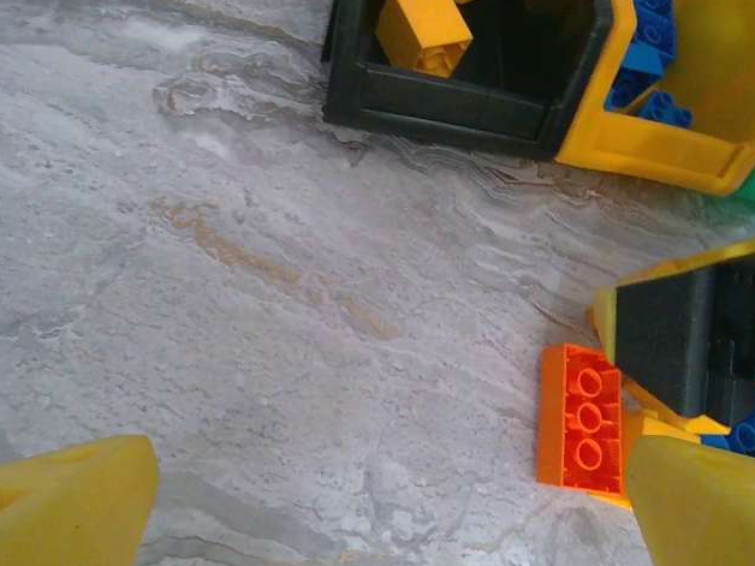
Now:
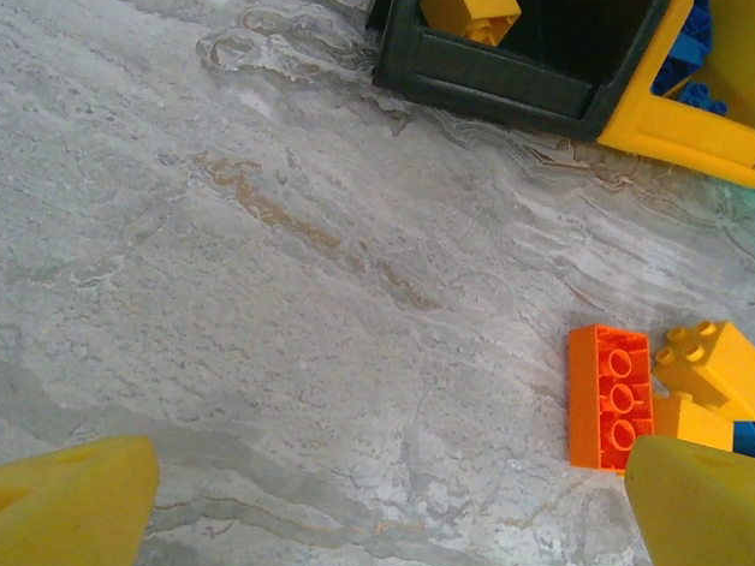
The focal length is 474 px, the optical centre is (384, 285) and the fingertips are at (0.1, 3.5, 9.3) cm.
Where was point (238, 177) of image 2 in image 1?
[196, 219]
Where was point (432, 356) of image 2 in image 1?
[394, 384]
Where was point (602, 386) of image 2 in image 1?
[569, 404]
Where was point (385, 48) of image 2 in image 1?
[331, 86]
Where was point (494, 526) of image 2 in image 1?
[461, 552]
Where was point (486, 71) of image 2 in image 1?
[435, 101]
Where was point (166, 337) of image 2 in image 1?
[128, 381]
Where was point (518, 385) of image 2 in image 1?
[483, 408]
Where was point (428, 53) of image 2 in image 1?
[375, 88]
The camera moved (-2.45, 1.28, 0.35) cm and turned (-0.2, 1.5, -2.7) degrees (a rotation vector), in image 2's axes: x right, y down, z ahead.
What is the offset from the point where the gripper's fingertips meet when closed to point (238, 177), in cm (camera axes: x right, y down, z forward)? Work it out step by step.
Match in image 1: (196, 219)
Lens distortion: small
Corrected for the turn = (196, 219) rotated by (0.2, -1.5, 2.7) degrees = (185, 207)
Disparity in x = 185 − 238 = -53 px
Pixels from centre = 185 − 384 = -199 px
Depth = (focal length × move right − pixels from centre × move ahead) ÷ disparity = (474 × (-2.45) − (-199) × 0.35) ÷ (-53) = (-1161.3 − (-69.65)) ÷ (-53) = -1091.65 ÷ (-53) = 20.6 cm
Right of the camera = (x − centre x) × depth ÷ focal length = (238 − 384) × 20.6 ÷ 474 = -6.3 cm
Down from the camera = (y − centre y) × depth ÷ focal length = (177 − 285) × 20.6 ÷ 474 = -4.7 cm
From the fingertips = (right, down, depth) − fingertips = (-6.3, -4.7, 20.6) − (0.1, 3.5, 9.3) = (-6.4, -8.2, 11.3) cm
Between the fingers? no
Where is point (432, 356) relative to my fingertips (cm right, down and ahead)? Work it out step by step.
Match in image 1: (394, 384)
Lens distortion: small
Corrected for the turn = (394, 384) rotated by (0.2, -1.5, 2.7) degrees = (377, 382)
Disparity in x = 377 − 432 = -55 px
Pixels from centre = 377 − 384 = -7 px
Depth = (focal length × move right − pixels from centre × move ahead) ÷ disparity = (474 × (-2.45) − (-7) × 0.35) ÷ (-55) = (-1161.3 − (-2.45)) ÷ (-55) = -1158.85 ÷ (-55) = 21.1 cm
Right of the camera = (x − centre x) × depth ÷ focal length = (432 − 384) × 21.1 ÷ 474 = 2.1 cm
Down from the camera = (y − centre y) × depth ÷ focal length = (356 − 285) × 21.1 ÷ 474 = 3.2 cm
From the fingertips = (right, down, depth) − fingertips = (2.1, 3.2, 21.1) − (0.1, 3.5, 9.3) = (2.0, -0.3, 11.8) cm
Between the fingers? no
